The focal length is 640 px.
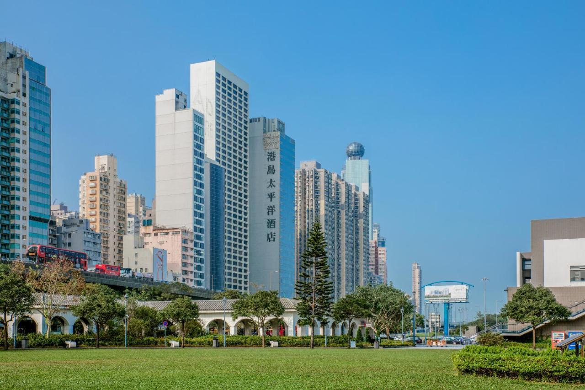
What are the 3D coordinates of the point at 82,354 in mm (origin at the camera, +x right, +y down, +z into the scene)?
(-9801, 7444, 29688)

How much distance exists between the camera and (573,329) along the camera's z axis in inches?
1788

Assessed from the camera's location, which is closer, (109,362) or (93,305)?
(109,362)

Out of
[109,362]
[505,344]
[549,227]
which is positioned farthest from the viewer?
[549,227]

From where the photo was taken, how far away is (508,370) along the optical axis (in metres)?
16.8

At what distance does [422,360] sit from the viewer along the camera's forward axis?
2728 centimetres

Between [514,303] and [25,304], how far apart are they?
3153 cm

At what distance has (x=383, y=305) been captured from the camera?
250 feet

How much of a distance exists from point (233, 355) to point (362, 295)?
161 ft

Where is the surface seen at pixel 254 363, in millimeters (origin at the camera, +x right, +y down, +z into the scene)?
(-1383, 6110, 23047)

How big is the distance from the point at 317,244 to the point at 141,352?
72.3 feet

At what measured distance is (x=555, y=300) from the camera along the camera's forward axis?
44750 millimetres

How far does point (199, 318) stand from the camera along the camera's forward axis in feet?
200

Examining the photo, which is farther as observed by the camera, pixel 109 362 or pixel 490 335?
pixel 490 335

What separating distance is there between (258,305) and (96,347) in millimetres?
12830

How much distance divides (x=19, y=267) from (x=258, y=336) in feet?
79.8

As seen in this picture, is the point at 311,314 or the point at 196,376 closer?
the point at 196,376

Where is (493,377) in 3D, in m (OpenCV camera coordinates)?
(5.35, 4.85, 16.89)

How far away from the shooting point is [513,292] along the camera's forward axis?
49.6 meters

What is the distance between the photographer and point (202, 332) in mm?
57250

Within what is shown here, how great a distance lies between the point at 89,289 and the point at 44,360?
36243mm

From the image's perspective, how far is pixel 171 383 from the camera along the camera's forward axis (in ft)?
49.1

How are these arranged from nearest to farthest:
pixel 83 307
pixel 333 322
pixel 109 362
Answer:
pixel 109 362, pixel 83 307, pixel 333 322
